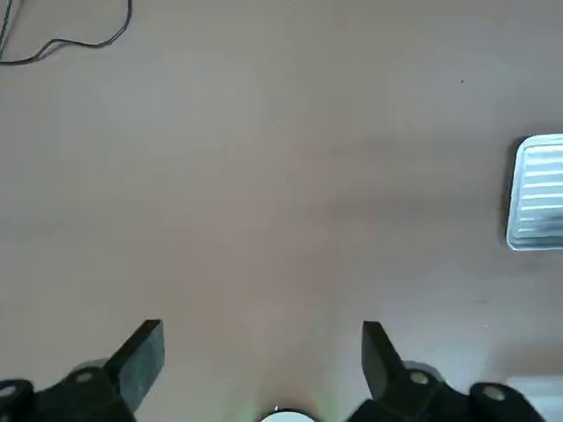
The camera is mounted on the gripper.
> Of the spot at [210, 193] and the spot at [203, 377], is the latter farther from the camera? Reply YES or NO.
YES
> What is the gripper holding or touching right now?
Nothing, it looks empty.
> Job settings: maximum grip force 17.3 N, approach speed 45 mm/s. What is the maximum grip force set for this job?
The maximum grip force is set to 17.3 N.
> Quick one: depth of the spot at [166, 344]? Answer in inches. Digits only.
26.5
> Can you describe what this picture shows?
Two dark gripper fingers reach in from the bottom edge over a mostly bare, light brownish-grey surface, with a pale ridged tray-like object at the right edge, a black cable at the top left and part of a round white object at the bottom.
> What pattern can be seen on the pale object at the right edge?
Parallel horizontal ridges.
